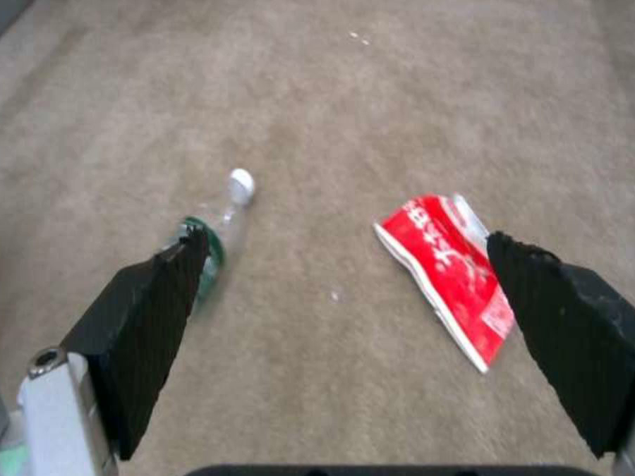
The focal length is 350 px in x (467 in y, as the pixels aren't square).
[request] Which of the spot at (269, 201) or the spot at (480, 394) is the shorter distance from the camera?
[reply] The spot at (480, 394).
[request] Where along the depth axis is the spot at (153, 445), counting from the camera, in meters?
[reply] 0.332 m.
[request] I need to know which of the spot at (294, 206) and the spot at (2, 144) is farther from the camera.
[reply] The spot at (2, 144).
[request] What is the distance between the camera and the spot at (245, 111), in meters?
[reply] 0.560 m.
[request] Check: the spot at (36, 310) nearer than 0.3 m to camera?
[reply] No.
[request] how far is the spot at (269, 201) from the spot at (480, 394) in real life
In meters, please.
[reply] 0.304 m.
